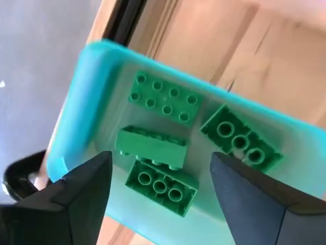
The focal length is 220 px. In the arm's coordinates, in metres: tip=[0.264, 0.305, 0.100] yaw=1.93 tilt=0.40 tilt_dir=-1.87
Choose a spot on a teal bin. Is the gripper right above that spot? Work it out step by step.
Teal bin: at (83, 102)
Where the gripper would land: (192, 132)
Error right in the picture ≈ -0.090 m
Error up in the picture ≈ 0.030 m
Picture right, in the arm's axes = (cos(yaw), sin(yaw)) = (cos(1.93), sin(1.93)) = (-0.352, 0.936)
Picture up, in the arm's axes = (-sin(yaw), cos(yaw)) = (-0.936, -0.352)
Move = error right × picture right + error up × picture up = -0.090 × (-0.352, 0.936) + 0.030 × (-0.936, -0.352) = (0.004, -0.095) m
Target = tip + move = (0.264, 0.305) + (0.004, -0.095) = (0.268, 0.210) m
Distance to move = √(0.004² + (-0.095)²) = 0.095 m
Lined up (within 0.02 m)? 0.095 ≥ 0.02, so no
